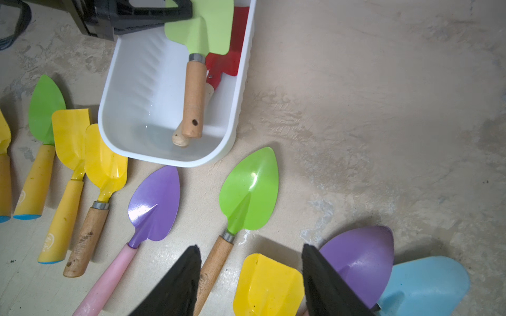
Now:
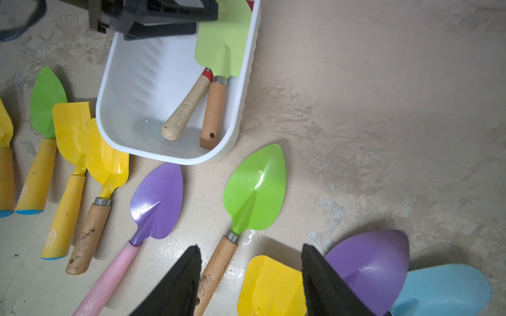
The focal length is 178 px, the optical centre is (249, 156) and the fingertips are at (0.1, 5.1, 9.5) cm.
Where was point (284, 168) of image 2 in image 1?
[277, 169]
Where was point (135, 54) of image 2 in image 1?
[136, 61]
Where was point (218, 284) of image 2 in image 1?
[214, 283]
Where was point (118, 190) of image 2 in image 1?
[116, 194]
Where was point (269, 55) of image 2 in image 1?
[261, 64]
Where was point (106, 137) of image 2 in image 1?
[107, 141]
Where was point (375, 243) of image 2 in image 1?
[362, 239]
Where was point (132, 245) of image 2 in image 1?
[130, 248]
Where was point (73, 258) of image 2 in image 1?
[71, 261]
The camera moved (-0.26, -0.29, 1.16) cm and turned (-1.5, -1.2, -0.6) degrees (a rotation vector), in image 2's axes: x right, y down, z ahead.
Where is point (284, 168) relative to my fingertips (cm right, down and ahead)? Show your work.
Same point in image 1: (277, 169)
Lens distortion: small
Corrected for the turn = (277, 169) rotated by (1.5, 1.2, 0.6) degrees = (281, 165)
Disparity in x = 281 - 284 = -3 px, too small to triangulate
Depth by eye ~ 21.9 cm
Right of the camera ~ 4.3 cm
Down from the camera ~ 1.3 cm
From the fingertips = (right, down, depth) - fingertips = (4.3, 1.3, 21.9) - (0.1, 5.1, 9.5) = (4.2, -3.8, 12.4) cm
Is that point where the fingertips would close? no
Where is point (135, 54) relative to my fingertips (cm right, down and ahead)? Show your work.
Same point in image 1: (136, 61)
Lens distortion: small
Corrected for the turn = (136, 61) rotated by (1.5, 1.2, 0.6) degrees = (141, 55)
Disparity in x = 141 - 135 = 6 px, too small to triangulate
Depth by eye ~ 23.1 cm
Right of the camera ~ -14.8 cm
Down from the camera ~ -12.4 cm
From the fingertips = (right, down, depth) - fingertips = (-14.8, -12.4, 23.1) - (0.1, 5.1, 9.5) = (-14.9, -17.5, 13.6) cm
Is that point where the fingertips would close? no
